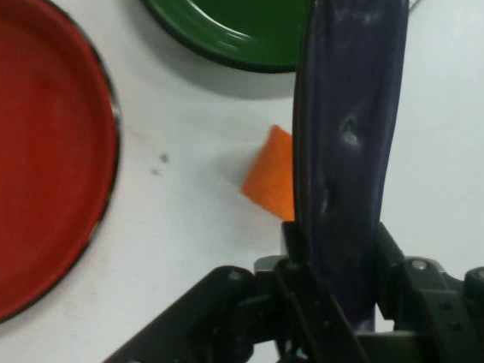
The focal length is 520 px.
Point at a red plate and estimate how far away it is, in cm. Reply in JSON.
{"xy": [34, 149], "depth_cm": 36.0}
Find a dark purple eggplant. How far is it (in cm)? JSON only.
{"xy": [351, 133], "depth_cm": 15.8}
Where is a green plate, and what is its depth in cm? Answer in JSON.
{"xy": [230, 4], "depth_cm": 36.5}
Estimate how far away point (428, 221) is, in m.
0.36
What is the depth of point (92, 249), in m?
0.36
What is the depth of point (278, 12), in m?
0.36
